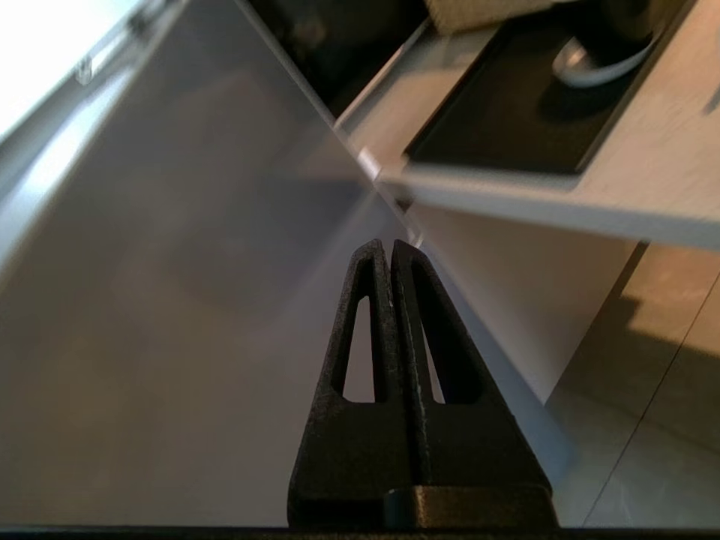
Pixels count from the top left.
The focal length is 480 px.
(1) Depth estimate for the point at x=253, y=430, please. Answer in cm.
Solution: In camera coordinates, the point at x=253, y=430 has a depth of 55.3 cm.
(2) What depth would a depth sensor at the camera report for the point at x=478, y=58 (cm)?
Solution: In camera coordinates, the point at x=478, y=58 has a depth of 72.5 cm.
(3) I wonder if the point at x=166, y=241 is further away from the camera than the point at x=318, y=298.
Solution: no
(4) Could you check if the point at x=286, y=184 is closer to the camera than 94 cm?
Solution: yes
